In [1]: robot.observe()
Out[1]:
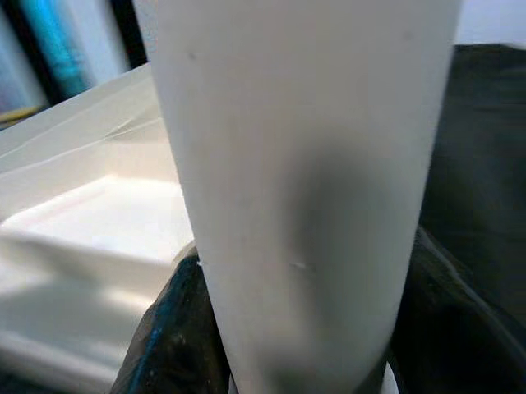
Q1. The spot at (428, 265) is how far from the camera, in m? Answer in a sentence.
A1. Its depth is about 0.062 metres.

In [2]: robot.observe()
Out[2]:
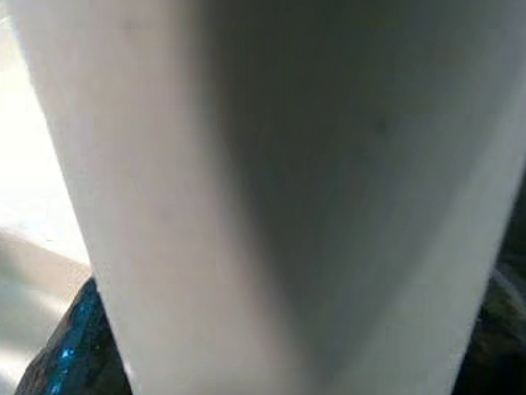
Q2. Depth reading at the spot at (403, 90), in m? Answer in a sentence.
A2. That's 0.049 metres.

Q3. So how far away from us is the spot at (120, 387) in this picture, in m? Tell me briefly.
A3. Maybe 0.060 metres.

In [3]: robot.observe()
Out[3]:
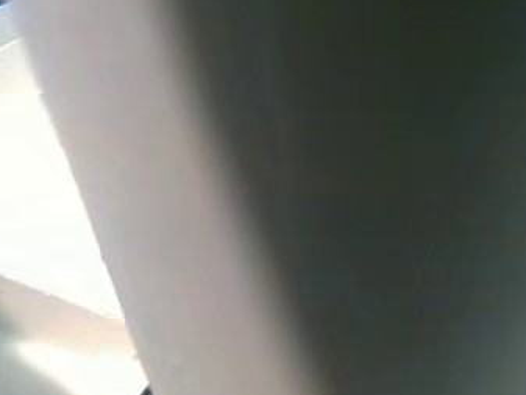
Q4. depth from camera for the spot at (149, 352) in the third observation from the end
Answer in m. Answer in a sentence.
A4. The spot at (149, 352) in the third observation from the end sits about 0.054 metres away.

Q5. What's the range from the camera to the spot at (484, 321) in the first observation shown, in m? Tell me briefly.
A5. Roughly 0.055 metres.

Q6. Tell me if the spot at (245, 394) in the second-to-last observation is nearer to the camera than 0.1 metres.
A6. Yes.

